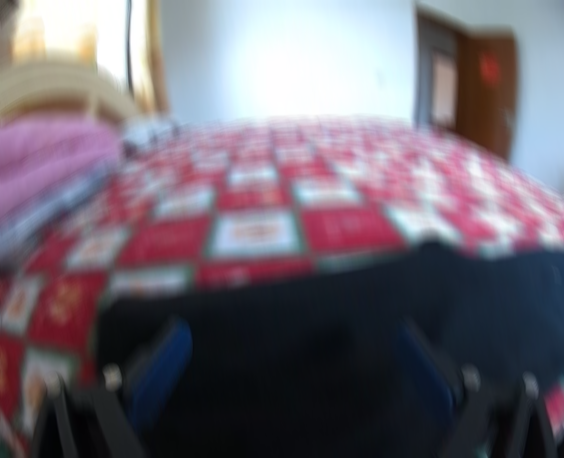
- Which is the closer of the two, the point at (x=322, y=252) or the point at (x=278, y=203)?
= point at (x=322, y=252)
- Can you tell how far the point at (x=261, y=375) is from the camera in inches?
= 4.4
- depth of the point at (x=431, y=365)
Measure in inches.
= 2.5
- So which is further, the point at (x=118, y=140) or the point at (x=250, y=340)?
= point at (x=118, y=140)
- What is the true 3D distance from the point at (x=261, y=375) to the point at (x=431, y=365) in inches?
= 3.3
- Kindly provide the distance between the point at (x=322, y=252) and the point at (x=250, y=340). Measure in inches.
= 4.3
